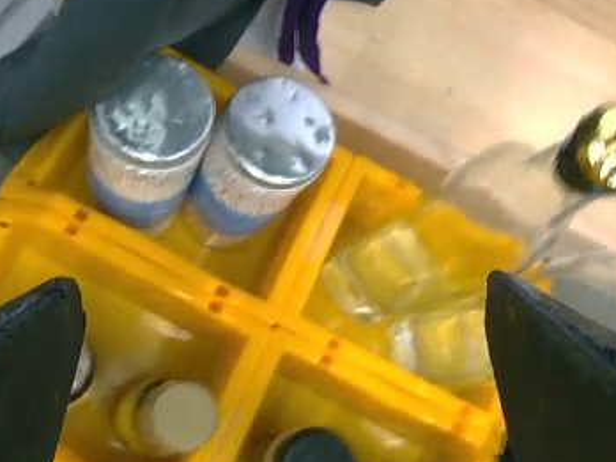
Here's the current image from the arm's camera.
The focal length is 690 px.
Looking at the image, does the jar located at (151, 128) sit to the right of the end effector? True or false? false
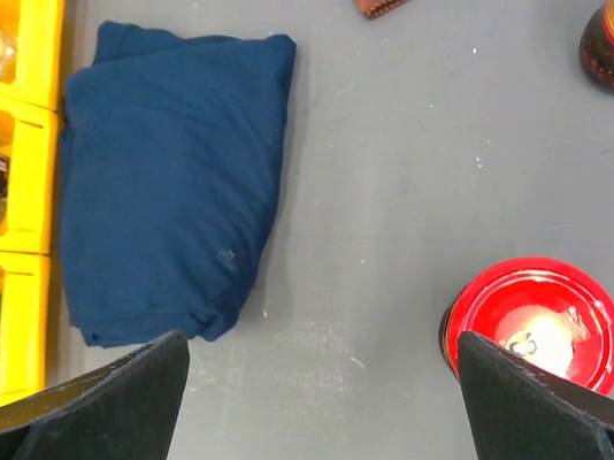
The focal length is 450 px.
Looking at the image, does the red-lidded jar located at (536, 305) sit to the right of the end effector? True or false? true
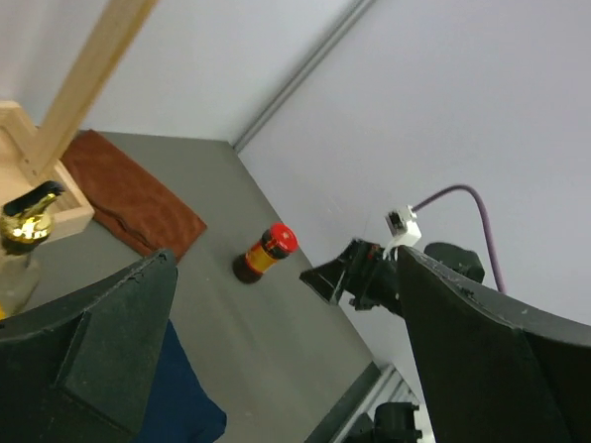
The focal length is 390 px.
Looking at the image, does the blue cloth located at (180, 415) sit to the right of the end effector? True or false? false
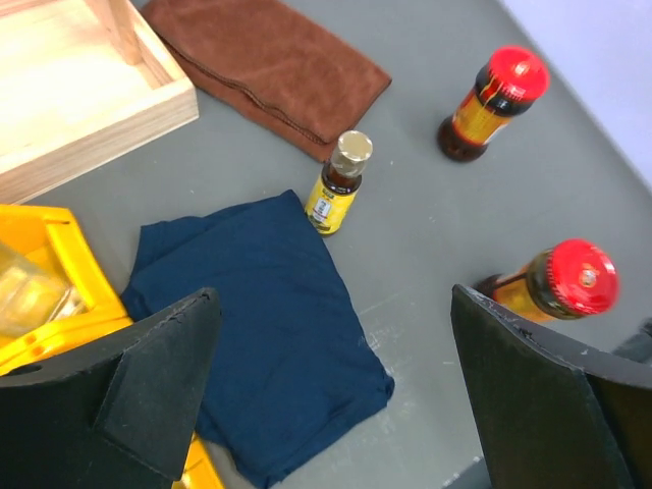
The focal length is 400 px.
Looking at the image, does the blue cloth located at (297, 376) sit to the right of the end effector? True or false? false
